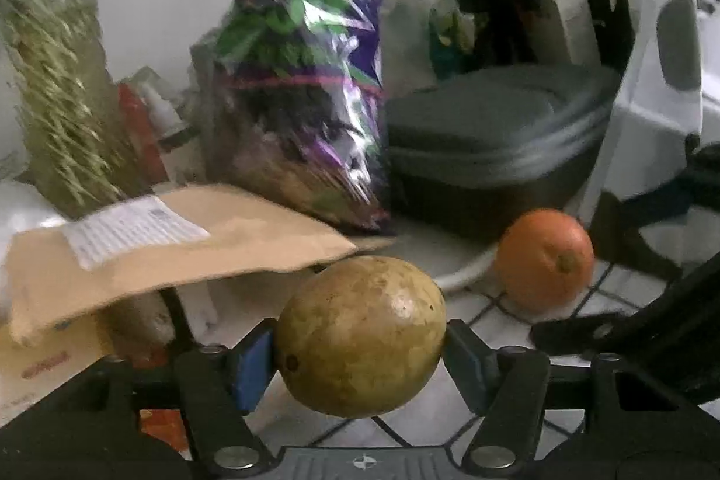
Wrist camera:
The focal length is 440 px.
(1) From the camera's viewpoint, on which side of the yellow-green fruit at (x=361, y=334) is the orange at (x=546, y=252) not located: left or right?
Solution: left
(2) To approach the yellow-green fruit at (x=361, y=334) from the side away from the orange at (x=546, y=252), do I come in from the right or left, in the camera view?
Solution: left
